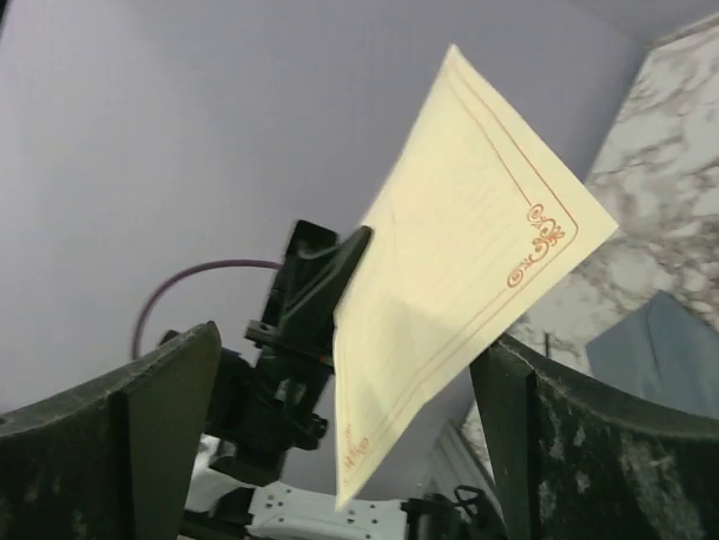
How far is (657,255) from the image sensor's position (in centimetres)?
55.7

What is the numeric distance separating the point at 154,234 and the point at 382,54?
469 millimetres

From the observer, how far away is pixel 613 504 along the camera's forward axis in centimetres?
6.5

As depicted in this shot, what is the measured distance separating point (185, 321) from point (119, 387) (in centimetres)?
72.8

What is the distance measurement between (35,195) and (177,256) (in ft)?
0.767

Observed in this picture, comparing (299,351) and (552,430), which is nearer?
(552,430)

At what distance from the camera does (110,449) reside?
84 mm

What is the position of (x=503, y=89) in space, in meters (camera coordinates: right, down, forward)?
(0.243, -0.304, 0.773)

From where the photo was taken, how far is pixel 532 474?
0.312ft

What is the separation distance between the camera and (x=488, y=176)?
0.508 feet

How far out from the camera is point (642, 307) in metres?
0.547

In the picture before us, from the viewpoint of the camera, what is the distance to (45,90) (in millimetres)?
696

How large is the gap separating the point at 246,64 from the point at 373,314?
2.090ft

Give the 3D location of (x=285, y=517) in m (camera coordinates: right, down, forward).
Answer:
(-0.091, 0.304, 0.565)

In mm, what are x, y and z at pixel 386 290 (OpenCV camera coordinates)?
(12, 9, 208)

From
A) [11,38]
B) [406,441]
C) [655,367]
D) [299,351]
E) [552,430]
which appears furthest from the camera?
[406,441]

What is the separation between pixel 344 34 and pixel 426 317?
2.262 ft

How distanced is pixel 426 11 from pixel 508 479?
0.786 m

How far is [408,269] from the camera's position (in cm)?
19.2

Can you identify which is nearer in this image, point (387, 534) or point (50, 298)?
point (387, 534)

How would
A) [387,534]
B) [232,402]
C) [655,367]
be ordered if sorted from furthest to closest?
[387,534], [655,367], [232,402]

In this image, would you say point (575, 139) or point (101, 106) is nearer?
point (101, 106)

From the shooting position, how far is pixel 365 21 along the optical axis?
731 millimetres
